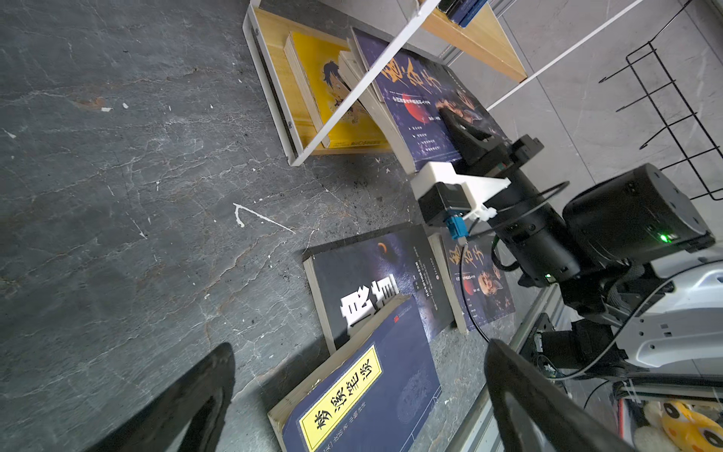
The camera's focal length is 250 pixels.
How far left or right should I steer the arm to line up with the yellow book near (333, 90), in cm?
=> It comes to 3.6 centimetres to the left.
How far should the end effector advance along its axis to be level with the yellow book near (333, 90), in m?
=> 0.305 metres from the fingertips.
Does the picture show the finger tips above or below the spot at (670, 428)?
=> The finger tips appear above the spot at (670, 428) in the picture.
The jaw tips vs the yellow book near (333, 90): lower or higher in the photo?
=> The jaw tips are lower in the photo.
